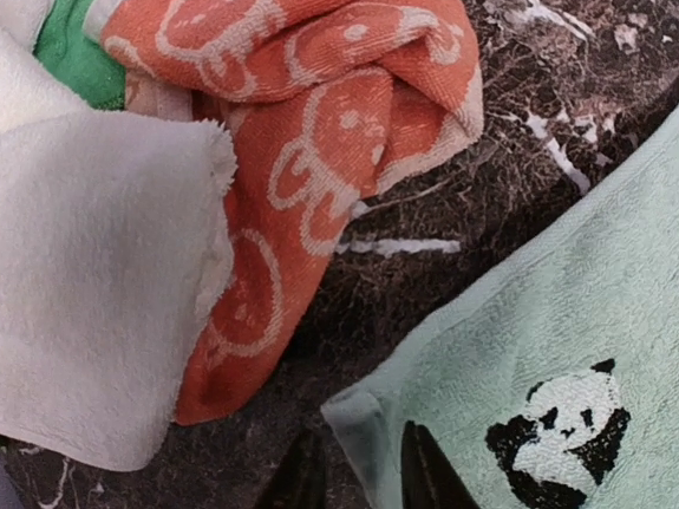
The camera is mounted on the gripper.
How far is the cloth seen at column 334, row 59 from me, looking through this camera?
123 mm from the camera.

Would the towel seen at column 575, row 384 remain out ahead of the end effector after it moves 50 mm forward? Return a boolean.
false

If the gripper were to line up with the towel seen at column 575, row 384, would it shift left or right?
I'd say right.

How far sideways must you move the gripper to be aligned with the cloth seen at column 334, row 59?
9 mm left, roughly.

